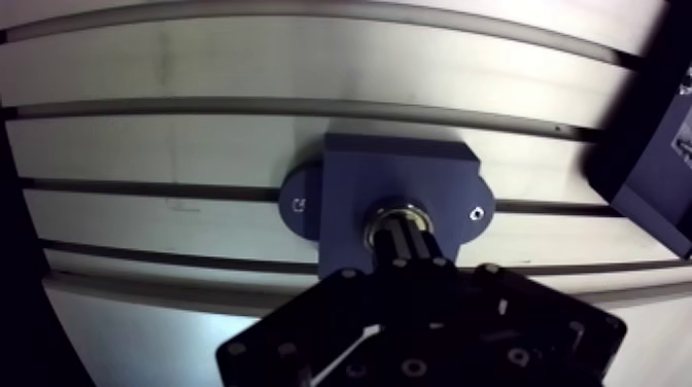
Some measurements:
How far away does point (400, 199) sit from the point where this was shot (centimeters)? approx. 18.6 centimeters
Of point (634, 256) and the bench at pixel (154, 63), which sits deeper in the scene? point (634, 256)
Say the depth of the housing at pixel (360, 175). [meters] approx. 0.181 meters
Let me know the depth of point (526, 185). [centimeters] approx. 21.1 centimeters
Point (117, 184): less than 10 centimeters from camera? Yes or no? no
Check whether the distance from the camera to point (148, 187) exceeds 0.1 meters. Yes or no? yes
